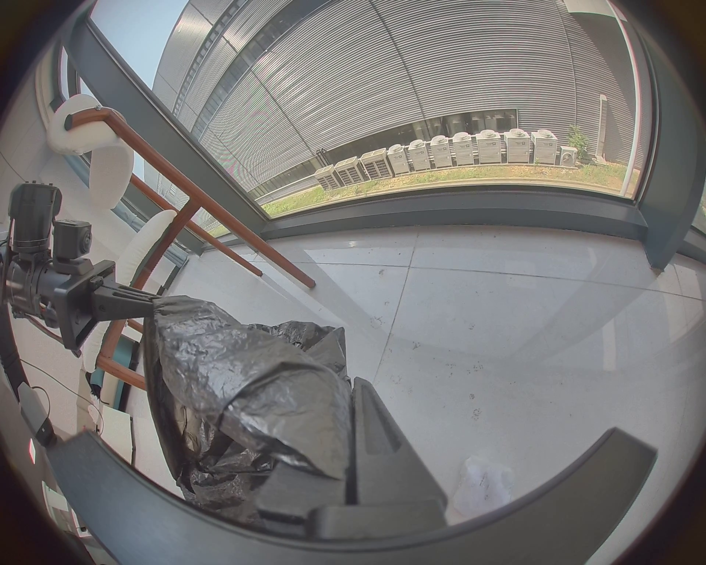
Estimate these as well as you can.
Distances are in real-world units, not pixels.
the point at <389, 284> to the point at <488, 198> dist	33.1 centimeters.
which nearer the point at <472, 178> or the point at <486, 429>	The point at <486, 429>.
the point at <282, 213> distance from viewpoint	84.8 centimeters.
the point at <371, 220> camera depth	55.9 centimeters.
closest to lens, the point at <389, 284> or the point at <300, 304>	The point at <389, 284>.
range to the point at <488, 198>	38.5 centimeters.
